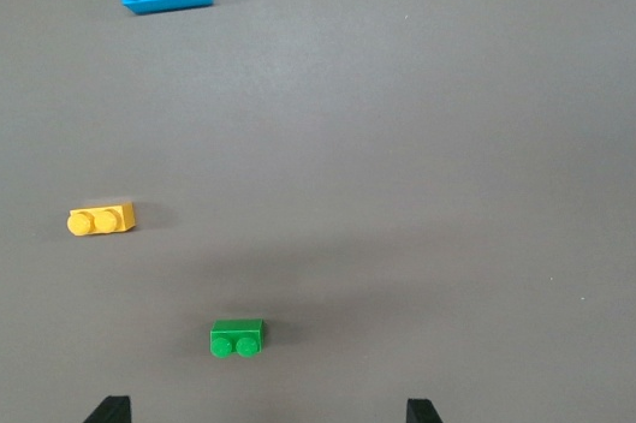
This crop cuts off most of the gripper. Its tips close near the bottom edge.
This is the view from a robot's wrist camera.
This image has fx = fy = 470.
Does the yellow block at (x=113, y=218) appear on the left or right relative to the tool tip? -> For the yellow block at (x=113, y=218), it's left.
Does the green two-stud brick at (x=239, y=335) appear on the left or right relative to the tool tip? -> For the green two-stud brick at (x=239, y=335), it's left.
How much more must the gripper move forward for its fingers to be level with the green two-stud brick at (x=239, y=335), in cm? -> Around 40.4 cm forward.
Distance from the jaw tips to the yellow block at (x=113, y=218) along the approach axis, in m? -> The yellow block at (x=113, y=218): 0.379 m.
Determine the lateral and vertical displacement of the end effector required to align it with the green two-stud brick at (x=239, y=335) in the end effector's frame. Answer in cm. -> Shift 6.6 cm left and 10.1 cm down.
